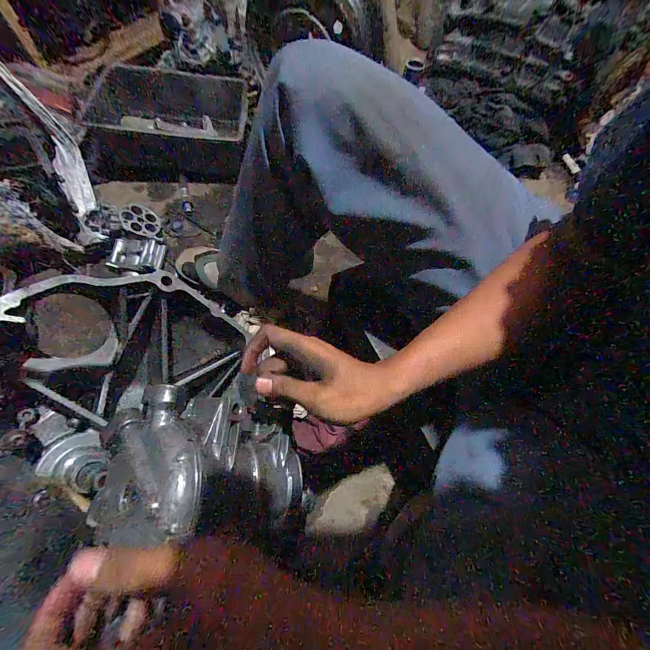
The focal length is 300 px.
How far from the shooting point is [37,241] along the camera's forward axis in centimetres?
61.8

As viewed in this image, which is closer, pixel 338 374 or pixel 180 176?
pixel 338 374

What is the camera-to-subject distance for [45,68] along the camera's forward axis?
2.400 ft

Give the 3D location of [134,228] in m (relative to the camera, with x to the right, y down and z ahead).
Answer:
(-0.443, -0.223, 0.702)

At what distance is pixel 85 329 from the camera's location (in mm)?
329

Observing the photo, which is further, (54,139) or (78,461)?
(54,139)

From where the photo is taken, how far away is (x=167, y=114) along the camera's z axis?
0.877m

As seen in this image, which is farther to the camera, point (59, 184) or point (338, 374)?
point (59, 184)

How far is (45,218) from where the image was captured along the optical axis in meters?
0.610

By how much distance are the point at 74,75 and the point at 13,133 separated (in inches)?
10.94

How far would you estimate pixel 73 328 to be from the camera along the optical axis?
322 millimetres

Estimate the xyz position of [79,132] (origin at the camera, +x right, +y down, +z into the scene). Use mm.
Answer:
(-611, -479, 754)

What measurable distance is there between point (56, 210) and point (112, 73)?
1.420 feet

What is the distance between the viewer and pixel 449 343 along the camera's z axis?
0.974 feet

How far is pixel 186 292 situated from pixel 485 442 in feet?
1.274

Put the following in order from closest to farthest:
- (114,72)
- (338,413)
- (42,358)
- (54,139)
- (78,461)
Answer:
(338,413) → (42,358) → (78,461) → (54,139) → (114,72)

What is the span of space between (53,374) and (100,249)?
500 millimetres

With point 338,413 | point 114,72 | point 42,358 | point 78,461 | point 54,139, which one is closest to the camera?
point 338,413

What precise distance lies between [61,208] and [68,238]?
0.240ft

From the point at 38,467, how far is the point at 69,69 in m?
0.971

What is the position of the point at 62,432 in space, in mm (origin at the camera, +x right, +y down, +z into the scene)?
(-301, 123, 347)

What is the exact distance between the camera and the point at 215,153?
769mm

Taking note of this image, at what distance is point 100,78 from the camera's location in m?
0.784
